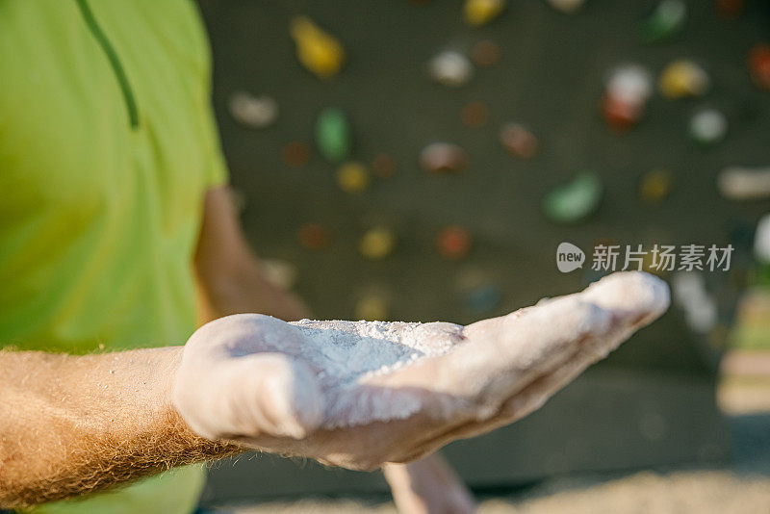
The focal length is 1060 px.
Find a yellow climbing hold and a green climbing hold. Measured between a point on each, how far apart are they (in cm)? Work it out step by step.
Yellow climbing hold: at (317, 48), depth: about 198.1 cm
Green climbing hold: at (574, 198), depth: about 205.6 cm
Offset in the image plane: about 56.6 cm
Depth offset = 205.6 - 198.1 = 7.5 cm
Straight-line distance = sqrt(offset in the image plane^2 + depth offset^2) = sqrt(56.6^2 + 7.5^2) = 57.1 cm
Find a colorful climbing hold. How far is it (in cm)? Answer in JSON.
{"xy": [626, 96], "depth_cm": 203.4}
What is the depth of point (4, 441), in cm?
99.7
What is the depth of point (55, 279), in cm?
109.3
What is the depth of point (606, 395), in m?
2.150
